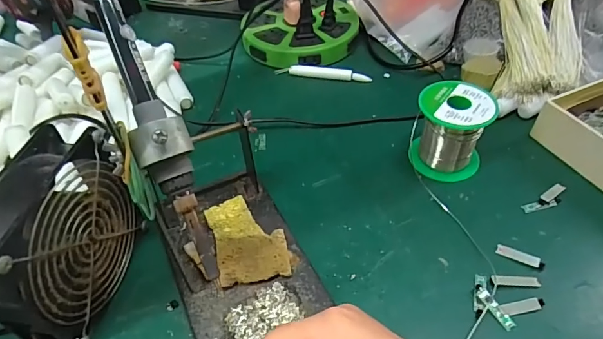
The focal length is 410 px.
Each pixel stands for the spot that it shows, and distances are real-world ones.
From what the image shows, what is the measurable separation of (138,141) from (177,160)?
23 mm

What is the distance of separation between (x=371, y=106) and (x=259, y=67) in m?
0.156

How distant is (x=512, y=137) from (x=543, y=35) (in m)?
0.119

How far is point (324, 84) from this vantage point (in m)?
0.511

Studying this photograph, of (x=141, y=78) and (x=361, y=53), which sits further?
(x=361, y=53)

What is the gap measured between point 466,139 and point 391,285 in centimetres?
15.4

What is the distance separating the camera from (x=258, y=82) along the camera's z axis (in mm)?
515

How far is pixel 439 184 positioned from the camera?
396 mm

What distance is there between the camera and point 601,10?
47.9cm

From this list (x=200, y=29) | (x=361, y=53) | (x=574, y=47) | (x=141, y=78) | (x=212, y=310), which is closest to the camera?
(x=141, y=78)

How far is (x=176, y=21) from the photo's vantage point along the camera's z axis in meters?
0.620

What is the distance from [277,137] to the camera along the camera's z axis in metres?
0.449

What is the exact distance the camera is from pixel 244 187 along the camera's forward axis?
0.386 m

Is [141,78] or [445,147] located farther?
[445,147]

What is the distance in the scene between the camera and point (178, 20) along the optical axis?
24.54 inches

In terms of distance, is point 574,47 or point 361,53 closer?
point 574,47

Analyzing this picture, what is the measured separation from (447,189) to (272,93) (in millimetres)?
235

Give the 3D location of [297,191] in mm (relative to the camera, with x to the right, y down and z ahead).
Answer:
(-4, 21, 395)

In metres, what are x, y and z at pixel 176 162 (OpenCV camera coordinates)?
(-0.069, -0.004, 0.228)

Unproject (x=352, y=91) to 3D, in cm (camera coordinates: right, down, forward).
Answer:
(6.2, -9.4, 49.8)

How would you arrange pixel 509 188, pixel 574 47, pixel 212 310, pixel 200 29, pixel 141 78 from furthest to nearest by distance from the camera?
pixel 200 29 > pixel 574 47 > pixel 509 188 > pixel 212 310 > pixel 141 78

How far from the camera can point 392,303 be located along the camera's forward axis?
317 millimetres

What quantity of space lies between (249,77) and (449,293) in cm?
34.3
